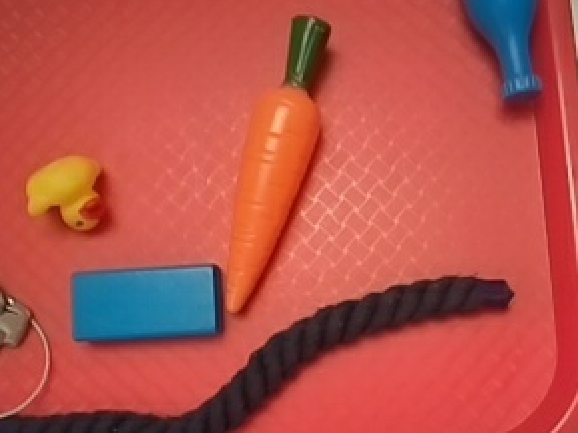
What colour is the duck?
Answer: Yellow
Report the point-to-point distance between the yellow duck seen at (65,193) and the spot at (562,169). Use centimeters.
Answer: 20.6 cm
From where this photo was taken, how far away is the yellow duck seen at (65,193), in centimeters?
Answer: 28.1 cm
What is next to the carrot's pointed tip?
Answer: A blue block
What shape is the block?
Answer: The block is a rectangular box shape.
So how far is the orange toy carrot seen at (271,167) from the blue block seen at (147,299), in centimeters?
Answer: 7.5 cm
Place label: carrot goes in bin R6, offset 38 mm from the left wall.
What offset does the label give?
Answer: The label gives an offset of 38 mm.
